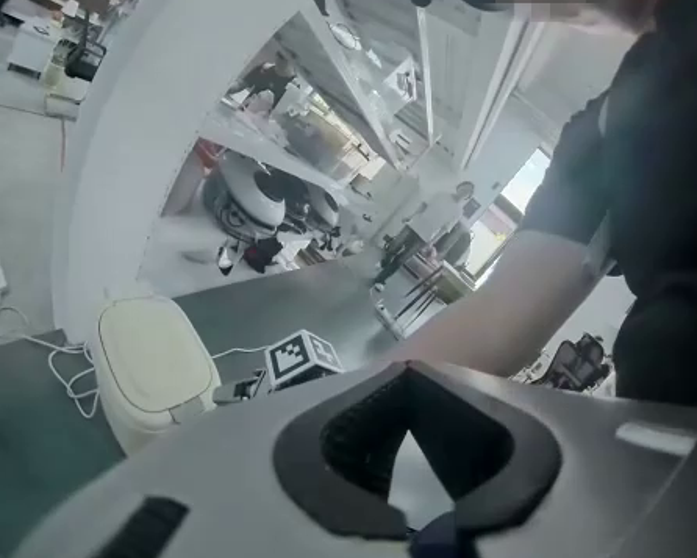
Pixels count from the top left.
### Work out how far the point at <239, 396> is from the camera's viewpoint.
33.5 centimetres

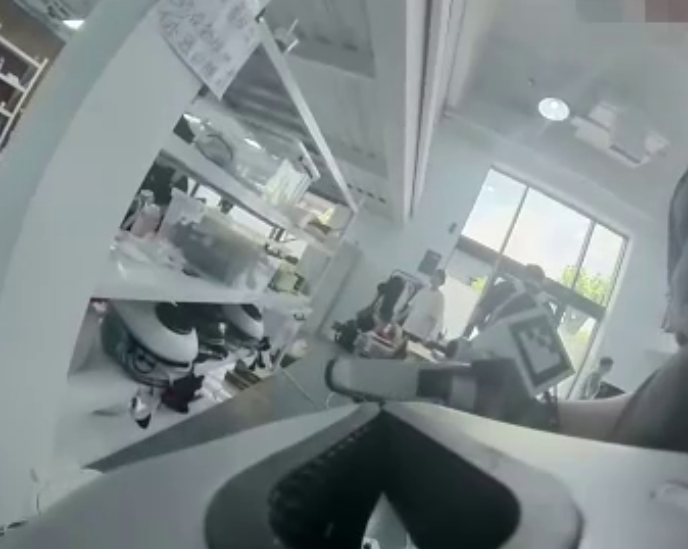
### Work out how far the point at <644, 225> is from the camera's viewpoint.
478.2 centimetres

